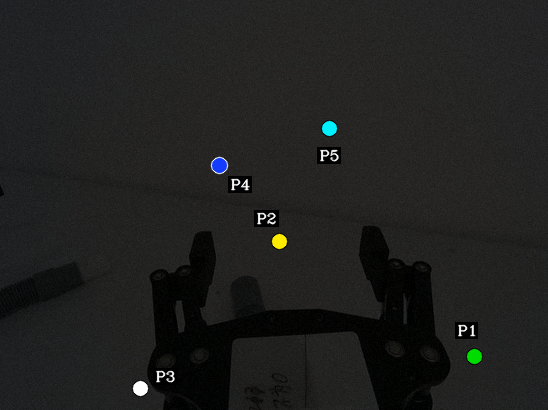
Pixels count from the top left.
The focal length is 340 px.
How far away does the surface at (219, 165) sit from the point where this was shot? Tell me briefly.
About 0.490 m.
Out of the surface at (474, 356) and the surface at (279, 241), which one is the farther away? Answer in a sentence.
I'd go with the surface at (279, 241).
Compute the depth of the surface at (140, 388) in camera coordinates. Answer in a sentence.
The depth is 0.262 m.
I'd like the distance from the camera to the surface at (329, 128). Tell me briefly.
Roughly 0.428 m from the viewpoint.
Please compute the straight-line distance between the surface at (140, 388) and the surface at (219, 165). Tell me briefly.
Roughly 0.304 m in a straight line.
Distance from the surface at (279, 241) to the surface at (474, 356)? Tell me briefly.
Best guess: 0.232 m.
